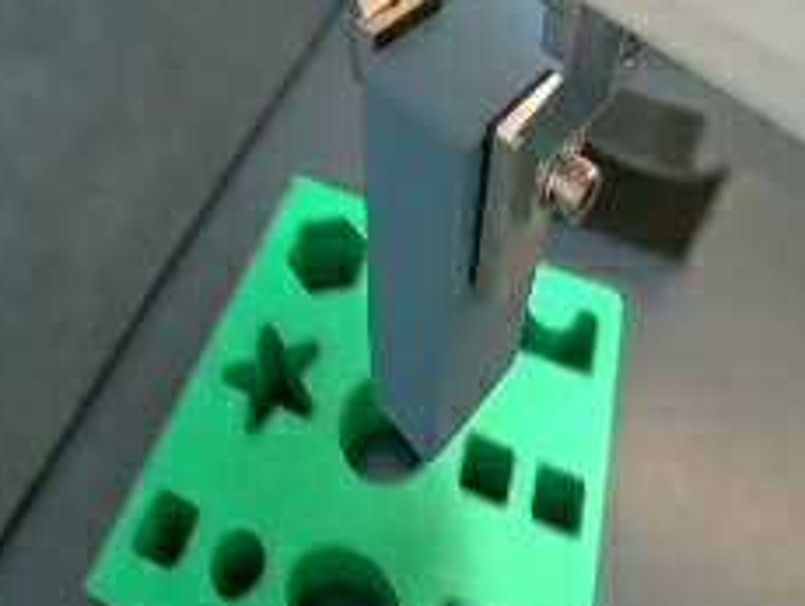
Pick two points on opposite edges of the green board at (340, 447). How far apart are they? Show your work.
Physical size ≈ 22.7 cm
Endpoints: (195, 375), (592, 574)
Size in the image = √((592 - 195)² + (574 - 375)²) = 444 px
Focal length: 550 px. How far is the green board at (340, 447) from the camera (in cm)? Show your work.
Distance = focal length · physical size / size in the image = 550 · 22.7 / 444 = 28.1 cm
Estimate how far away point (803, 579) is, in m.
0.323
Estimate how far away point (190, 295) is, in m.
0.397
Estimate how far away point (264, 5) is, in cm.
50.2
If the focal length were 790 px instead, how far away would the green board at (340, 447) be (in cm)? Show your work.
Distance = focal length · physical size / size in the image = 790 · 22.7 / 444 = 40.4 cm
